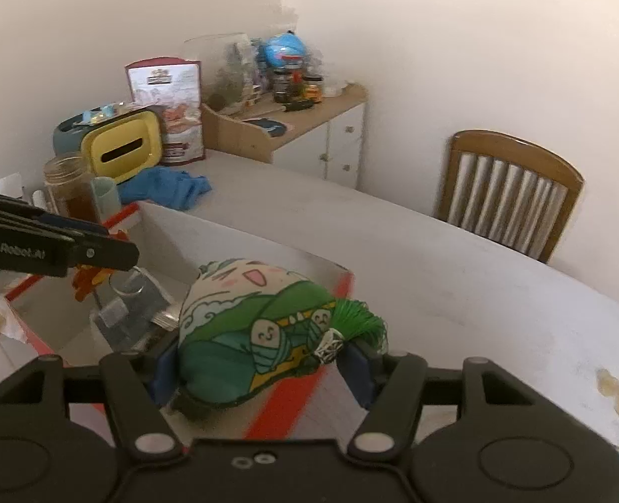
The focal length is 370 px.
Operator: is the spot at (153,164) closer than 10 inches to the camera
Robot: no
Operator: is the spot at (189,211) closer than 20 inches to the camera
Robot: no
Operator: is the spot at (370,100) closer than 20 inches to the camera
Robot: no
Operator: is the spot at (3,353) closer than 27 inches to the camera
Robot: yes
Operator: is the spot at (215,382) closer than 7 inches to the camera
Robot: yes
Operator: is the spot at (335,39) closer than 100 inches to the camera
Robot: yes
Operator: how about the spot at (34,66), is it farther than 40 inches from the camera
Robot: no
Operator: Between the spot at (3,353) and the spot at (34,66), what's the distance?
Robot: 22.2 inches
